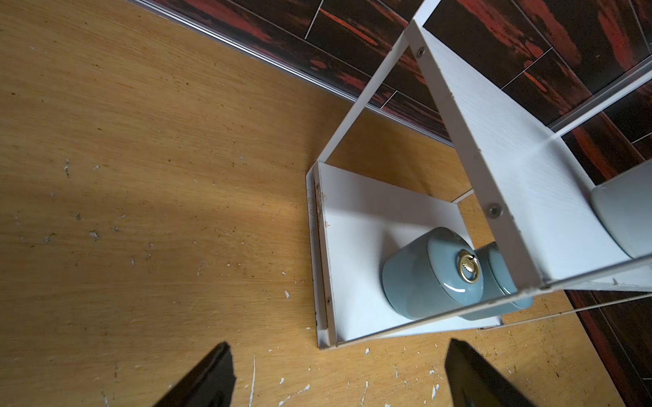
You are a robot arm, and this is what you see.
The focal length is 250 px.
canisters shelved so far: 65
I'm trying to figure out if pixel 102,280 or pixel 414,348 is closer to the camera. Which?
pixel 102,280
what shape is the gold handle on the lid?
it's shaped like a ring.
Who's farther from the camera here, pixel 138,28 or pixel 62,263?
pixel 138,28
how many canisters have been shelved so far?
65 canisters have been shelved so far.
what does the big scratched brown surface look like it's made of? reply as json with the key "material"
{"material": "wood"}
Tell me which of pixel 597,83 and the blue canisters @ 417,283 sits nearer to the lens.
blue canisters @ 417,283
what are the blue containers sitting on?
they're sitting on the lower level of a white shelf rack.
